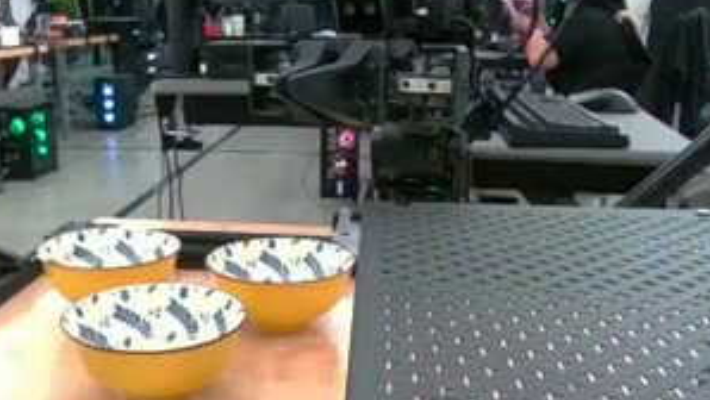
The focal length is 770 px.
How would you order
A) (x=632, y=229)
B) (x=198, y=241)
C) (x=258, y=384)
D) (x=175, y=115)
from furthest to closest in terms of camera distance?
(x=175, y=115)
(x=198, y=241)
(x=258, y=384)
(x=632, y=229)

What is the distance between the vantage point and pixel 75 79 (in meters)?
4.61

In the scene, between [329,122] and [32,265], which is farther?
[32,265]

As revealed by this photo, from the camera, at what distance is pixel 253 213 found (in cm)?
301.1

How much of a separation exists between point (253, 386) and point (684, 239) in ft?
0.92

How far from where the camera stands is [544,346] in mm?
280

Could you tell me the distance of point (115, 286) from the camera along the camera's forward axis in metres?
0.56

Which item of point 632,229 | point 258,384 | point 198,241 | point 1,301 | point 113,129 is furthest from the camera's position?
point 113,129

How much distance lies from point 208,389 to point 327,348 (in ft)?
0.36

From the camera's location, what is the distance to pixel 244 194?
331.5 cm

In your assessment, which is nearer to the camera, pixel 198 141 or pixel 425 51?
pixel 425 51

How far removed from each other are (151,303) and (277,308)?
103 mm

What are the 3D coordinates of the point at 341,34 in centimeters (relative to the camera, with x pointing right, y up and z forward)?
(-1.2, 12.0, 58.5)

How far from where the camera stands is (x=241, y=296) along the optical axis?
59.5cm

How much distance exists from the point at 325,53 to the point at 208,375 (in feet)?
0.80

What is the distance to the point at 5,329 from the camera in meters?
0.59

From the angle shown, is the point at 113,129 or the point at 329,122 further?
the point at 113,129

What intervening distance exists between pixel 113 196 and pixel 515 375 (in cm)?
344.0

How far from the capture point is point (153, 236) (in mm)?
618

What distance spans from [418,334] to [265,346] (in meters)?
0.32

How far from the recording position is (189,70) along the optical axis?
1.09 metres

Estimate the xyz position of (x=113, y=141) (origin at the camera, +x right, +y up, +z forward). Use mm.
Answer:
(-1460, 348, 4589)

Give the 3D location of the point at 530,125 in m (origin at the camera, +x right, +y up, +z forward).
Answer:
(0.232, 0.098, 1.086)
